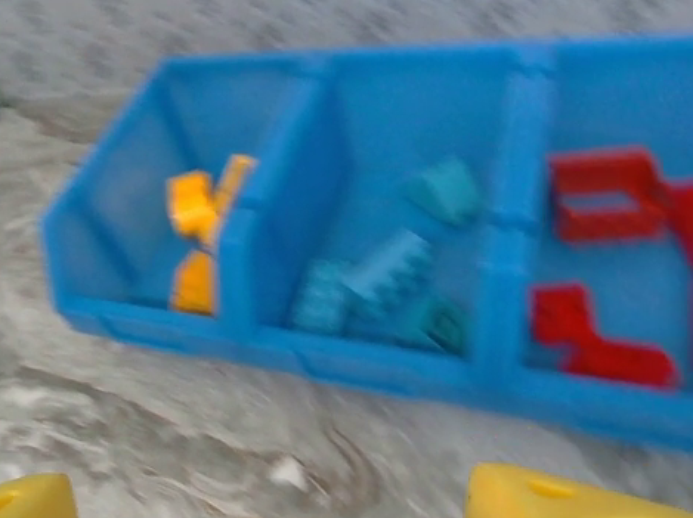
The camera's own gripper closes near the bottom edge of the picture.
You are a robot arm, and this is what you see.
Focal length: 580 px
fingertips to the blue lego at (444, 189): 0.376 m
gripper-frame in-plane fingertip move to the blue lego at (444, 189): right by 0.135 m, down by 0.052 m
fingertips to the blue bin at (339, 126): 0.403 m
